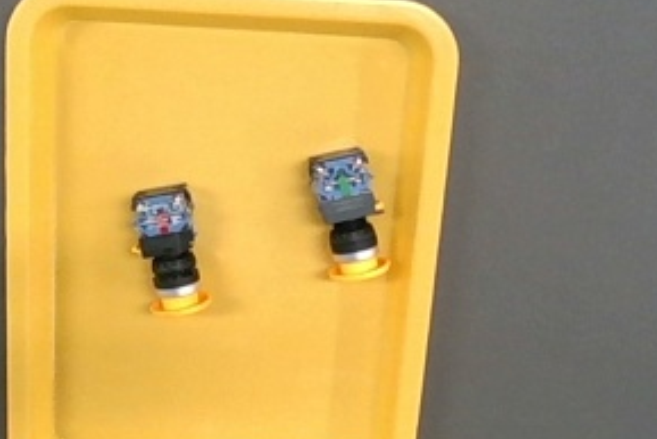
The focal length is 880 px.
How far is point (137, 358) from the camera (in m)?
0.587
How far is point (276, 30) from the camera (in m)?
0.531
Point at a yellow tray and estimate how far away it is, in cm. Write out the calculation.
Pixel: (273, 399)
Opposite edges: (8, 236), (434, 260)
Apparent size = sqrt((434 - 8)^2 + (260 - 236)^2) = 427 px
Actual size: about 26.2 cm
Depth = focal length * actual size / apparent size = 880 * 26.2 / 427 = 54.0 cm
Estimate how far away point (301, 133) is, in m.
0.549
